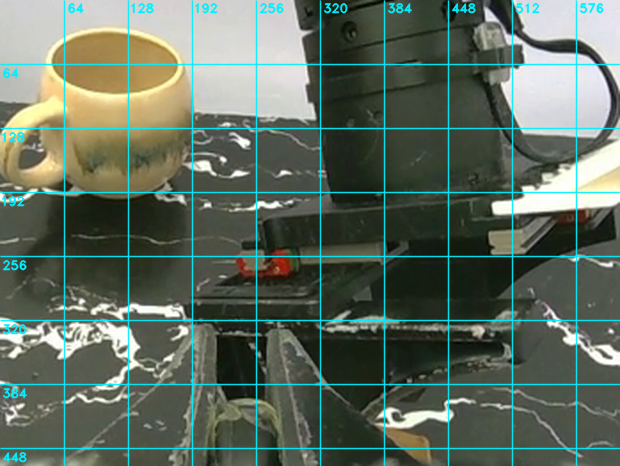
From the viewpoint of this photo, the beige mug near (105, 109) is 406 mm away.
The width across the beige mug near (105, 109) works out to 97 mm.
